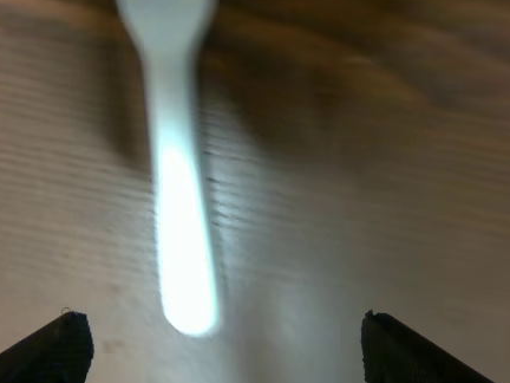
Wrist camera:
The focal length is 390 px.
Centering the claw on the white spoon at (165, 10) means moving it 0.016m left and 0.072m up.
